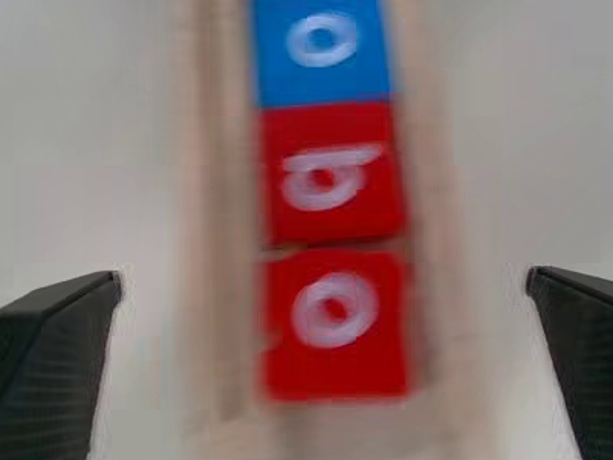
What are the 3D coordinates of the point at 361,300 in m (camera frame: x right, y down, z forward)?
(0.010, 0.013, 0.114)

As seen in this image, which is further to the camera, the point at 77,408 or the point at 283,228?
the point at 283,228

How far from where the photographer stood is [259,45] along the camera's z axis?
140mm

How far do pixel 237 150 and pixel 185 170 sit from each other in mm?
14

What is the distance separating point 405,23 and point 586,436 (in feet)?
0.34

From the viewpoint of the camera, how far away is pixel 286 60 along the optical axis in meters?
0.14

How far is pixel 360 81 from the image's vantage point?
0.14 meters

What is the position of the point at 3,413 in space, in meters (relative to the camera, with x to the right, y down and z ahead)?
(-0.031, 0.019, 0.061)

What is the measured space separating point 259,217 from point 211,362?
0.107 feet

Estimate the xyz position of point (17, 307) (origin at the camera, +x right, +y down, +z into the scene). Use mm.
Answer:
(-38, 10, 78)

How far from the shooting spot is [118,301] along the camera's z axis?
100 mm

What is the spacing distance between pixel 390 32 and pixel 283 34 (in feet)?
0.09

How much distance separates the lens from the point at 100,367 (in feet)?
0.30

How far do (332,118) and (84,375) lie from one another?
75 mm

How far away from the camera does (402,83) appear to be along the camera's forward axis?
0.479 feet

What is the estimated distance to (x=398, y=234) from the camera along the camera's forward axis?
0.13 metres

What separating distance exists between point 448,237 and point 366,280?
2.8cm

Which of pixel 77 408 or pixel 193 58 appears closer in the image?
pixel 77 408

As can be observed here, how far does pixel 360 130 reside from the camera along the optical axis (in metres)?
0.13

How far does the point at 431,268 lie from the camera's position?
0.13 metres
